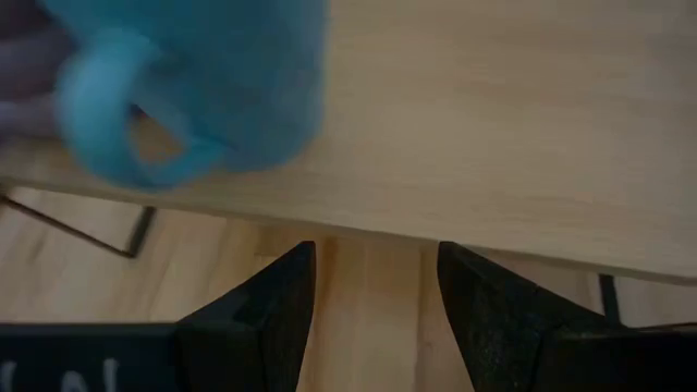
1. For a straight-on approach to the blue mug located at (x=196, y=88), what lateral and vertical repositioning does the gripper need first?
Left: 0.056 meters, then up: 0.051 meters.
2. Tell me how much farther the gripper must advance to line up with the blue mug located at (x=196, y=88).
Approx. 0.013 meters.
